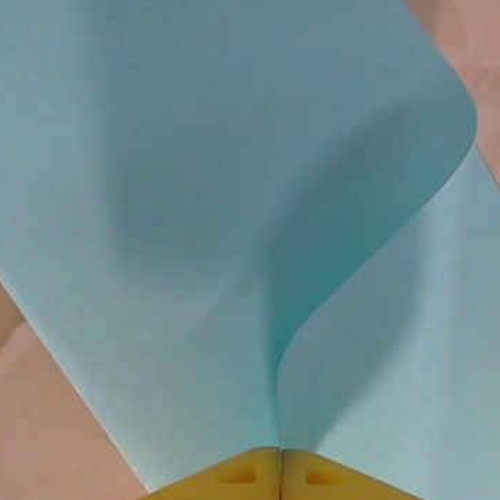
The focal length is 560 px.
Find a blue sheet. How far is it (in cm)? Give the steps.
Pixel: (196, 141)
Edges: (51, 351), (450, 70)
Apparent size = sqrt((450 - 51)**2 + (351 - 70)**2) = 488 px
Real size ~ 10.1 cm
Depth = focal length * real size / apparent size = 560 * 10.1 / 488 = 11.6 cm
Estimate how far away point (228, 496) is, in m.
0.074
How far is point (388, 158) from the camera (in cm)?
11.8
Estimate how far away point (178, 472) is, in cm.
10.5
